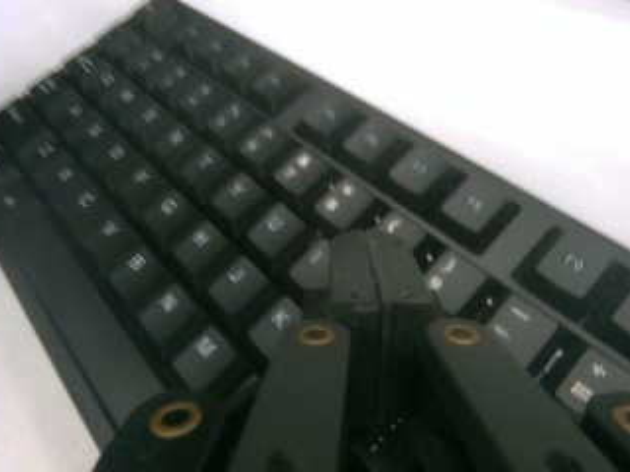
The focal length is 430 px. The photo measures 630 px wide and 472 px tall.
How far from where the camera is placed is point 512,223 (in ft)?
0.37

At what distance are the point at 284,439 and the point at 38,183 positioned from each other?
0.16 meters

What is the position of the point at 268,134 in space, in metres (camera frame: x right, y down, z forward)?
(-0.015, -0.034, 0.145)

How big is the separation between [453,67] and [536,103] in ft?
0.12

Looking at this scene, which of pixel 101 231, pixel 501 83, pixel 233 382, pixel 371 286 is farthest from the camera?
pixel 501 83

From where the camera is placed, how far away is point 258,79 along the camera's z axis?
0.16 meters

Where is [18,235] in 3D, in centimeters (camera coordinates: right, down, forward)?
(-10.4, 0.0, 15.2)

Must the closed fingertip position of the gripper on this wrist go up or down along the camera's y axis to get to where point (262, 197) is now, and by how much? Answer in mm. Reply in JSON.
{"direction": "up", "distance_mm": 18}

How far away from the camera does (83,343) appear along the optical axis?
4.92 inches

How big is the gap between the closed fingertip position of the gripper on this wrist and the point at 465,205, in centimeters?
3.3

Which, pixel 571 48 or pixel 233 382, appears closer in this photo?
pixel 233 382

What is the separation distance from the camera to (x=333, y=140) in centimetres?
13.9

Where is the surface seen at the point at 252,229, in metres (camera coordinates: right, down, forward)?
(-0.018, -0.002, 0.128)

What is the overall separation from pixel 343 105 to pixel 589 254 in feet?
0.28

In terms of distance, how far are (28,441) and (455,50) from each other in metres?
0.21

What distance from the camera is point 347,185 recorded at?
0.13 meters

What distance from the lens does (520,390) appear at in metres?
0.06

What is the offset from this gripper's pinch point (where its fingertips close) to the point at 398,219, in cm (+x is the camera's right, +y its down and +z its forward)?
(1.1, -1.1, 0.5)

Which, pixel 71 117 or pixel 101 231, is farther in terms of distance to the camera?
pixel 71 117

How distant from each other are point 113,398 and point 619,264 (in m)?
0.13

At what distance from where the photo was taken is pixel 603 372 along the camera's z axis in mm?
88

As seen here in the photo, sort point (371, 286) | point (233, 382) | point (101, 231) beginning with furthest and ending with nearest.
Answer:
point (101, 231) → point (233, 382) → point (371, 286)

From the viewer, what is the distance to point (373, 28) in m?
0.20

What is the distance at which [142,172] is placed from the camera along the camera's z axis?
0.493 feet

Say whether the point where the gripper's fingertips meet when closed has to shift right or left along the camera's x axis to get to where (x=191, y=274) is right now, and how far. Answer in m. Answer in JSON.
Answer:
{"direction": "left", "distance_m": 0.047}

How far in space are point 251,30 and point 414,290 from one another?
0.19 metres

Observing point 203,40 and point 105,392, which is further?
point 203,40
